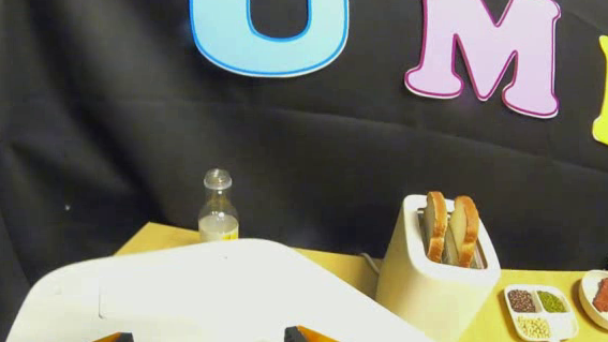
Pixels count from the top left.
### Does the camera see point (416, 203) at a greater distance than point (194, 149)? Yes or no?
No

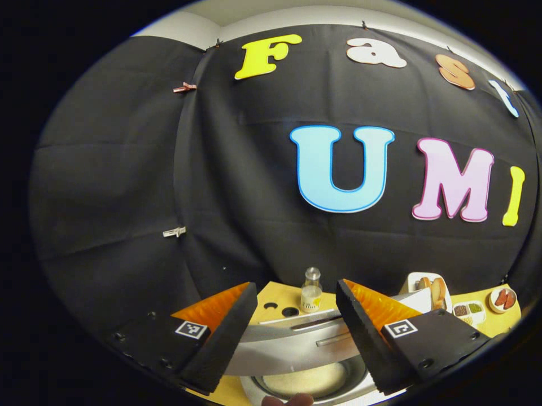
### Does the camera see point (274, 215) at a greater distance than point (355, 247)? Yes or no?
Yes

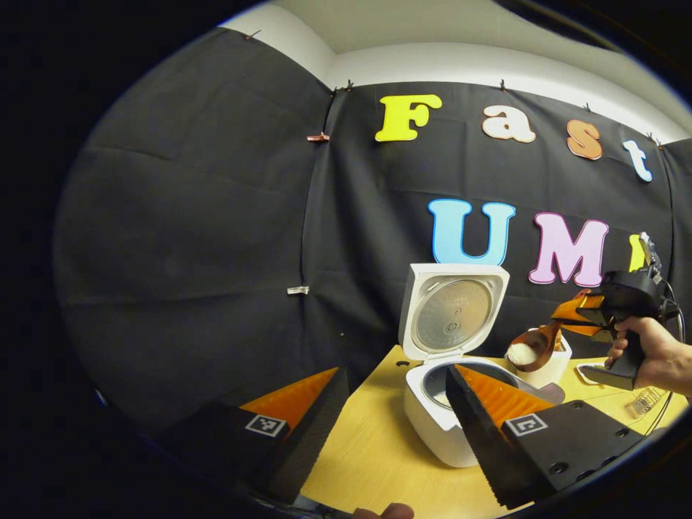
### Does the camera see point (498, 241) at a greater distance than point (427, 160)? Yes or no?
No

